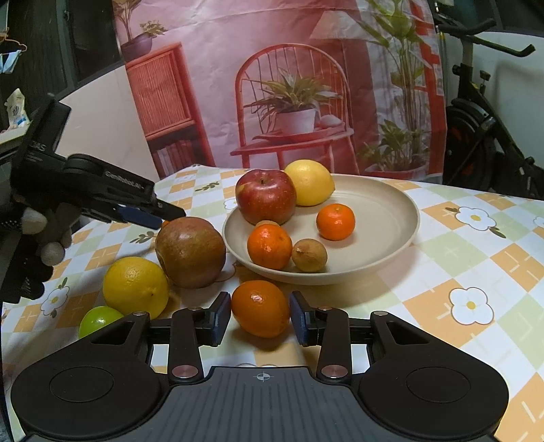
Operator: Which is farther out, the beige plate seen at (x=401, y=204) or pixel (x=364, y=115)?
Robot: Pixel (x=364, y=115)
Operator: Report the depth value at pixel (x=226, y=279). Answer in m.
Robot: 0.224 m
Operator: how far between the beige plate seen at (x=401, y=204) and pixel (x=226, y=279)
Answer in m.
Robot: 0.192 m
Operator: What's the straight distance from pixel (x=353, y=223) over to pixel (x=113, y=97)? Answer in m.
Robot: 1.214 m
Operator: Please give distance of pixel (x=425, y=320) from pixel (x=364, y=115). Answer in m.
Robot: 0.893 m
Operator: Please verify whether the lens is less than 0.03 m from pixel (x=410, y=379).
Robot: No
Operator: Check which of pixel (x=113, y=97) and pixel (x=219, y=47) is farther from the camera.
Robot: Pixel (x=113, y=97)
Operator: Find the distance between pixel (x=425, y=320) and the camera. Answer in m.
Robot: 0.138 m
